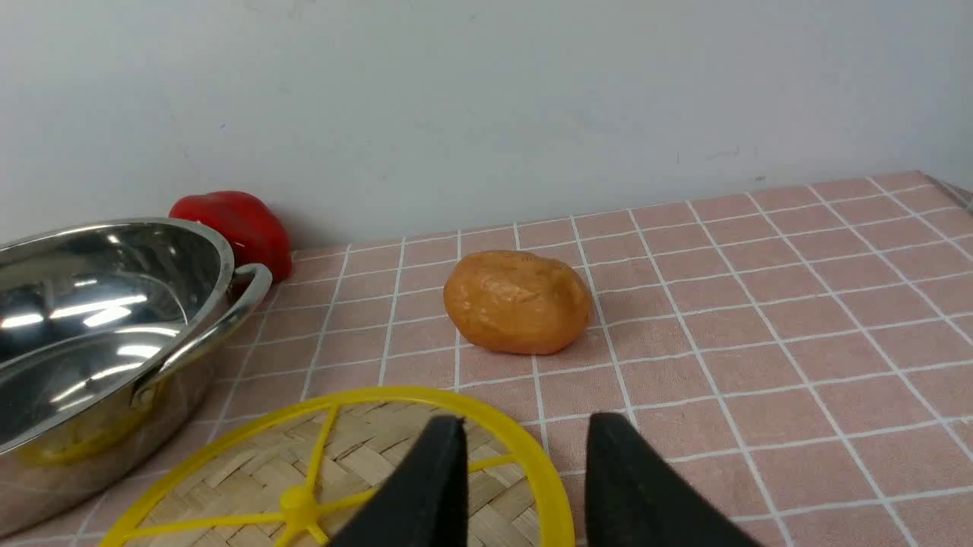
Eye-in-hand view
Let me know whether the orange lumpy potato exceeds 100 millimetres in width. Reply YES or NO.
NO.
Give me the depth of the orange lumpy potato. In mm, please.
~402 millimetres.
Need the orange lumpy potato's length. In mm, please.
~94 millimetres.
